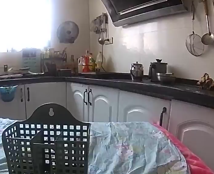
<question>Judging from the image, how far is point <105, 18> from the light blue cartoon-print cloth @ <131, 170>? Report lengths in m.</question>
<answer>2.049 m</answer>
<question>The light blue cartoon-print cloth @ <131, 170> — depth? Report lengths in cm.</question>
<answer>41.8 cm</answer>
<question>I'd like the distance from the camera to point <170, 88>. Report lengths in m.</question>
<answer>0.792 m</answer>
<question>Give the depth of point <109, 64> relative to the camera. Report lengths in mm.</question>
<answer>2156 mm</answer>
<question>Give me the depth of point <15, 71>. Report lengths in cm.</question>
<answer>186.3 cm</answer>
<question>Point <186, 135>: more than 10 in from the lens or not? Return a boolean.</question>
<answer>true</answer>
